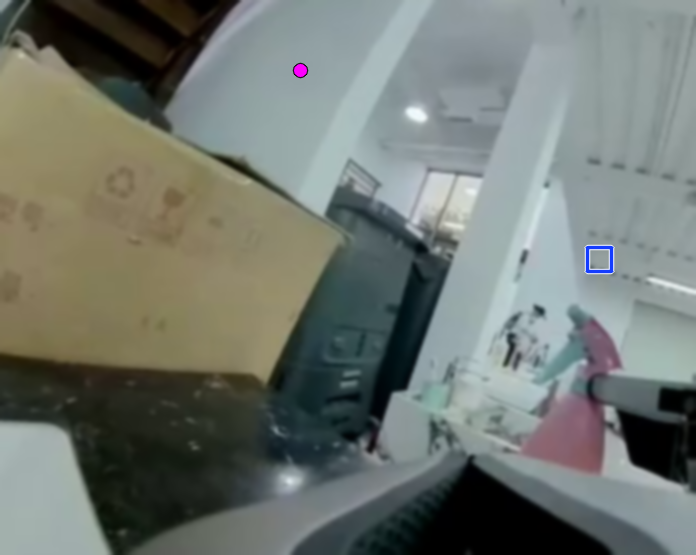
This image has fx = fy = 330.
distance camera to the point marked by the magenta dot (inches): 38.2
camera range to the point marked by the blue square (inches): 141.1
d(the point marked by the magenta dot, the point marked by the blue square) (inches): 174.3
